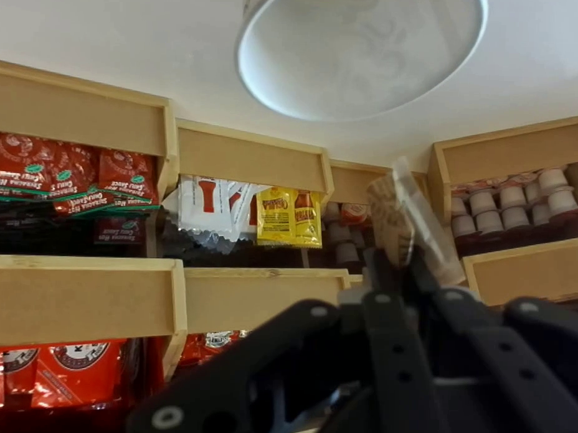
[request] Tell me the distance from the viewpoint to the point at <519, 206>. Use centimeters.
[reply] 54.4 centimeters
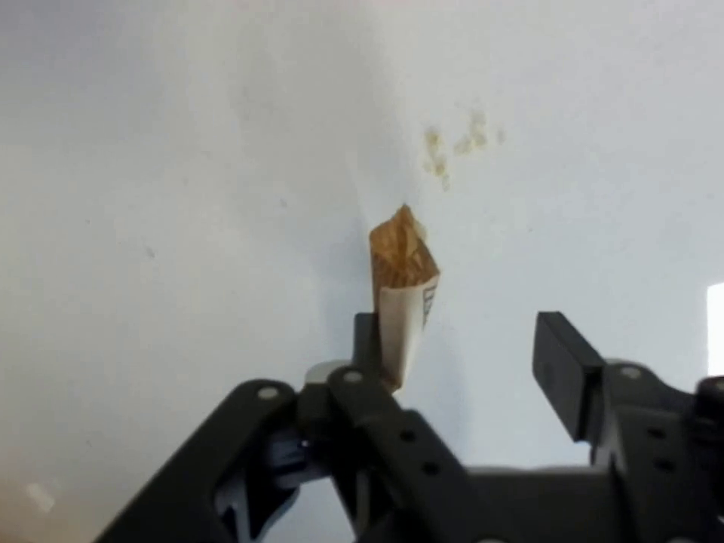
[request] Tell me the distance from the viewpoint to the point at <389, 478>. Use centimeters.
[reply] 8.8 centimeters
